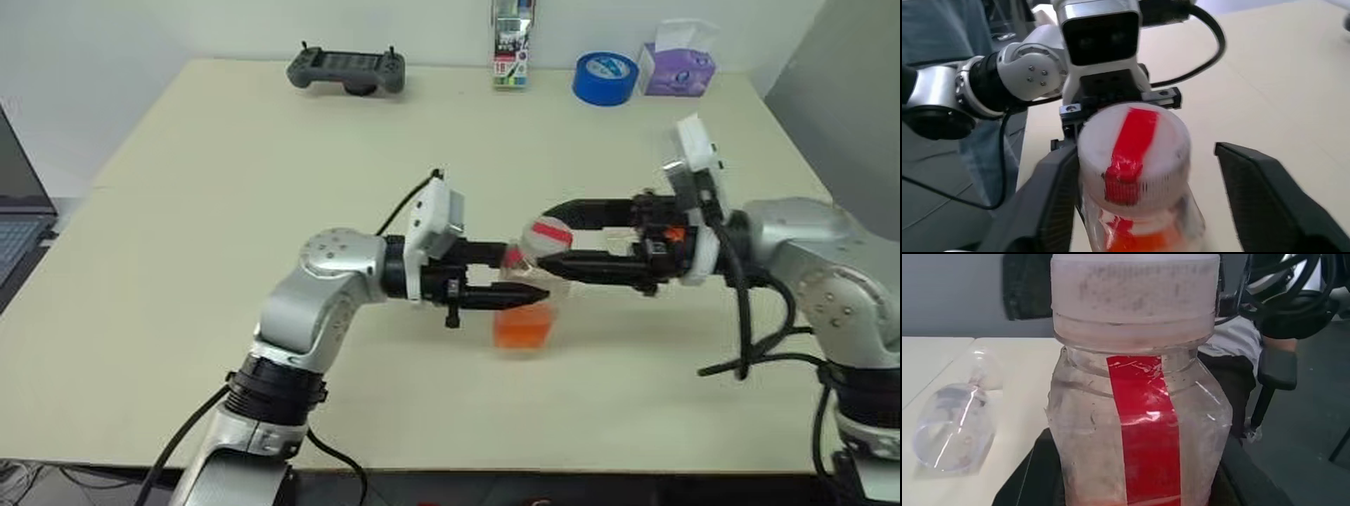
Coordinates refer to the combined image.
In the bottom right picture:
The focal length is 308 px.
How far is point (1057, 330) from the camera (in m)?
0.064
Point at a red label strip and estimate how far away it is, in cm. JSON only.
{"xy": [1145, 448], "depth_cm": 5.9}
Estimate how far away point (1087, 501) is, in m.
0.066
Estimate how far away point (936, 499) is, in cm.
27.1
